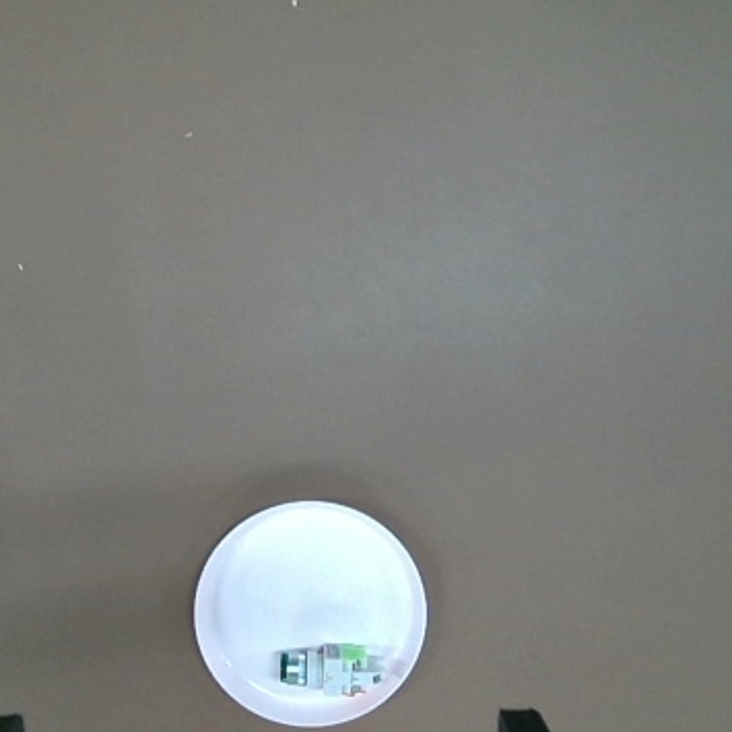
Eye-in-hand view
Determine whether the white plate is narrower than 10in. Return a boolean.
true
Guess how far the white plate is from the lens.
25.4in
